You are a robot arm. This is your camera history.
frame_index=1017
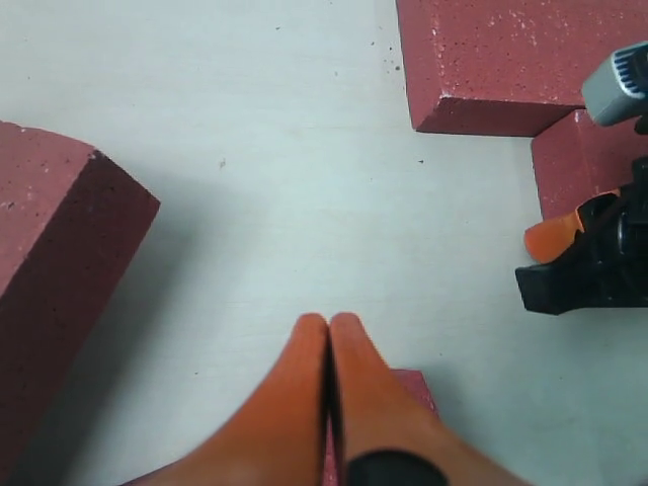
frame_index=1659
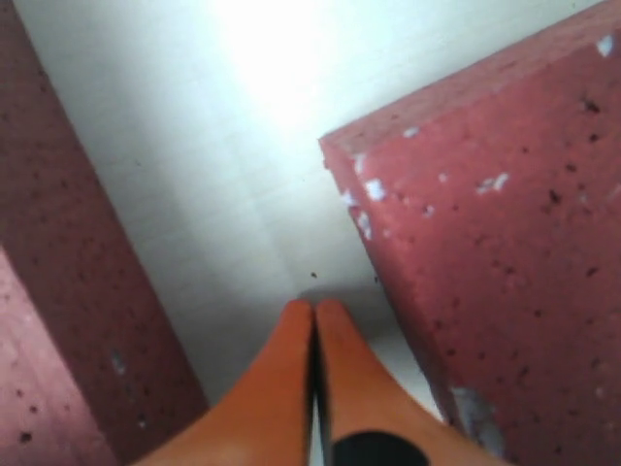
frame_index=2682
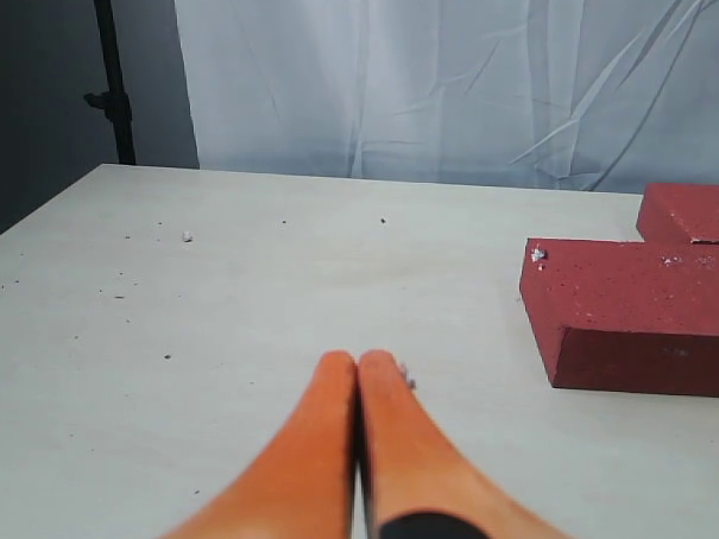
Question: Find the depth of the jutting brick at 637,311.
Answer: 392 mm

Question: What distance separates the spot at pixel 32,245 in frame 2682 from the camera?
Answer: 558 mm

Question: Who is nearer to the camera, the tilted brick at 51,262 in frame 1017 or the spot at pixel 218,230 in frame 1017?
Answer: the tilted brick at 51,262 in frame 1017

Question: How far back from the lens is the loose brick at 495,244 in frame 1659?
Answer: 83 mm

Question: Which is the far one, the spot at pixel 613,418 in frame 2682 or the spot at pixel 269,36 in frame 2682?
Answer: the spot at pixel 269,36 in frame 2682

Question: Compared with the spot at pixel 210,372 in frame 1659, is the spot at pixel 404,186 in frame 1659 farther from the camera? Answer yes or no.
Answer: no

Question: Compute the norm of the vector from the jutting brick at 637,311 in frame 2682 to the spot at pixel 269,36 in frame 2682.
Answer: 490 mm

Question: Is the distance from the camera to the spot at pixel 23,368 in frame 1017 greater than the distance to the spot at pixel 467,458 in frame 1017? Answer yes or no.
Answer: yes

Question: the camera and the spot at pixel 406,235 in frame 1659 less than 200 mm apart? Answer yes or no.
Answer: yes

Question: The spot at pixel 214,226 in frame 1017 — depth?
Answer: 301 mm

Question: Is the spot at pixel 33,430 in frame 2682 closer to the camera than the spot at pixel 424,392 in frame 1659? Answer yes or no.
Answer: no

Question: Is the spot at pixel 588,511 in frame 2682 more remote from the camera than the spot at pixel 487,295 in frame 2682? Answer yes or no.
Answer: no

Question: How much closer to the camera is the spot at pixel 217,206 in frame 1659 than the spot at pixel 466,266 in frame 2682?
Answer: 413 mm

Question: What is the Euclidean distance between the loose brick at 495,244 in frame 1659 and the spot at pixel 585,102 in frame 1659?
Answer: 27 mm

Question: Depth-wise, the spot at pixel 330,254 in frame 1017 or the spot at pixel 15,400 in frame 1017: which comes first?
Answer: the spot at pixel 15,400 in frame 1017

